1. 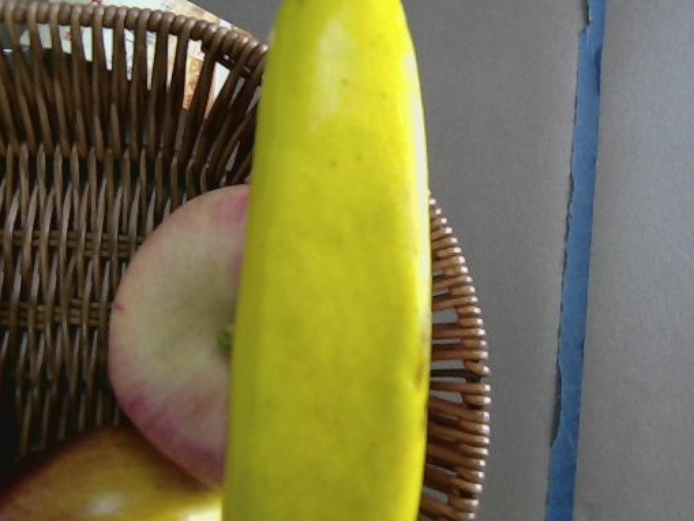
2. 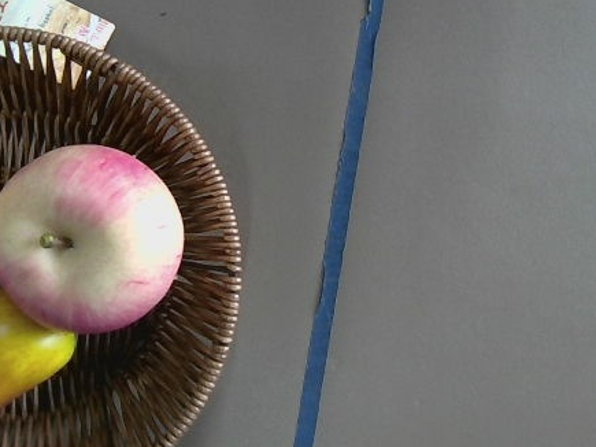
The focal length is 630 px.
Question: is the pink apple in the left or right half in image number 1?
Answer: left

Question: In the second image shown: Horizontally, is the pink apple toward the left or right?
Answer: left

